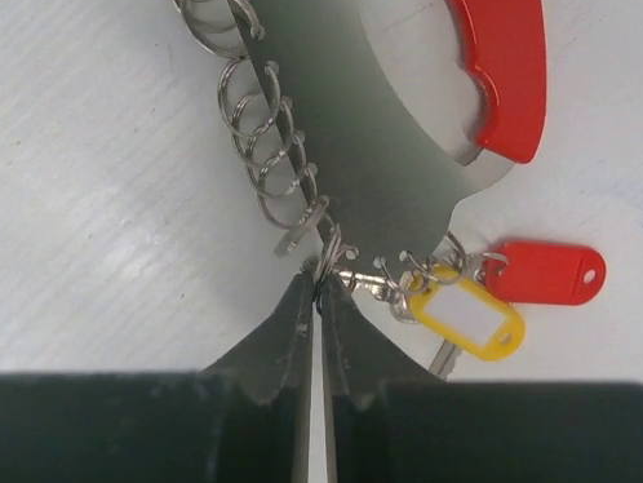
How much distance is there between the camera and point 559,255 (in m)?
0.178

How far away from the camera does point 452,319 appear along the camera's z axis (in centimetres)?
17.6

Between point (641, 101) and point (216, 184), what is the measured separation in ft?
0.476

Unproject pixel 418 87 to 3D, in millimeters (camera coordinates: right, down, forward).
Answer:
(30, -48, 156)

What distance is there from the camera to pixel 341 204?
0.519 ft

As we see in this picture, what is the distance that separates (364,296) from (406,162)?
1.88 inches

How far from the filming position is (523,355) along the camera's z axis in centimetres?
19.2

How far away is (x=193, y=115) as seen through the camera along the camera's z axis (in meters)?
0.148

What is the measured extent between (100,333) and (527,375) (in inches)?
6.15

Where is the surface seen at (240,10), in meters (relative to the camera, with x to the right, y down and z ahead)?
(-0.023, -0.065, 0.138)

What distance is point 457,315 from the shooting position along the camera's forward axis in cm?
17.6

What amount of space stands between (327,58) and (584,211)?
106 mm

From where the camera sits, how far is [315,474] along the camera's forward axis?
194mm

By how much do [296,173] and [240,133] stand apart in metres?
0.020

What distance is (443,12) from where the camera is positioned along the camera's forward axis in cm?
15.0

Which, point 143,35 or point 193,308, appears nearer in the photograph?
point 143,35

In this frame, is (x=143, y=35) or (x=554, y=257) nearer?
(x=143, y=35)

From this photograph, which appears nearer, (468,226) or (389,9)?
(389,9)

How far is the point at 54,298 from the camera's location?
15.9cm

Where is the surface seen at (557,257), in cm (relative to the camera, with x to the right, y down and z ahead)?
(8.3, 0.6, 17.8)

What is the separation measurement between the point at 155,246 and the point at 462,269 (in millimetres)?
102
